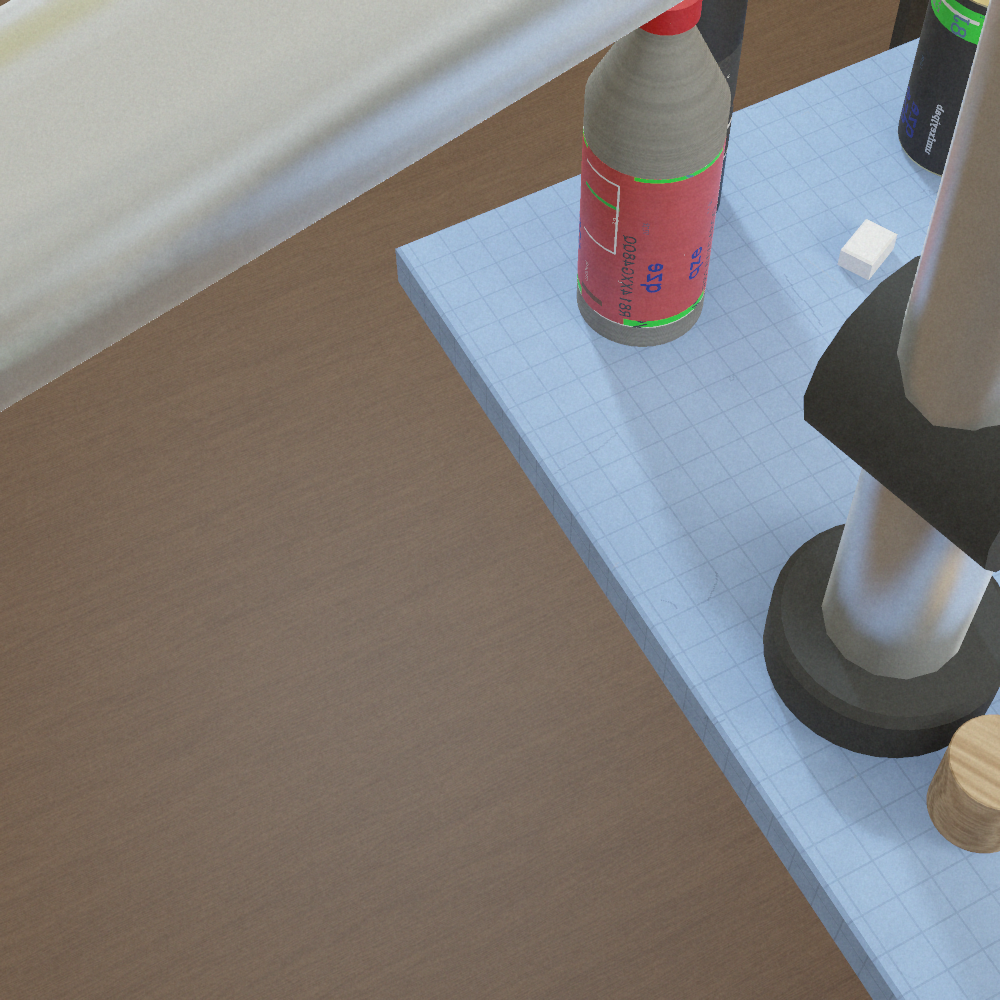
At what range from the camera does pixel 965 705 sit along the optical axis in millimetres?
703

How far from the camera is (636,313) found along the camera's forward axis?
831 mm

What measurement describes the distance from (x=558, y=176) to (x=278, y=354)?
0.441m

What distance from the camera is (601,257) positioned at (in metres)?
0.811

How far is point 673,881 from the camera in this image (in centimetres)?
165.2

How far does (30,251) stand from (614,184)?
51.0 cm

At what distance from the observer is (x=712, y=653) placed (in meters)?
0.756

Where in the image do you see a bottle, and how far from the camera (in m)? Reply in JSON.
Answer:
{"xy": [650, 180], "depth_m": 0.755}

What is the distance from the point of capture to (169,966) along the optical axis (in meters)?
1.611

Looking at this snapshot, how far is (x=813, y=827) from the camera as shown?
2.332 feet

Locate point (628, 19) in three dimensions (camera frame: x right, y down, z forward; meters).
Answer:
(0.023, -0.088, 0.312)

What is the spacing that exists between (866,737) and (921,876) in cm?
6.0

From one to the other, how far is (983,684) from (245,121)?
1.662 feet

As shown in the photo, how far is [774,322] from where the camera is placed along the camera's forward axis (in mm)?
860

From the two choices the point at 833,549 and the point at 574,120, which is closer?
the point at 833,549

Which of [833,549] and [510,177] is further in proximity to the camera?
[510,177]

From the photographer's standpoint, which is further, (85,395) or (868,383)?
(85,395)

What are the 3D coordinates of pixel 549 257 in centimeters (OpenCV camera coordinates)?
(2.6, -12.6, 88.6)
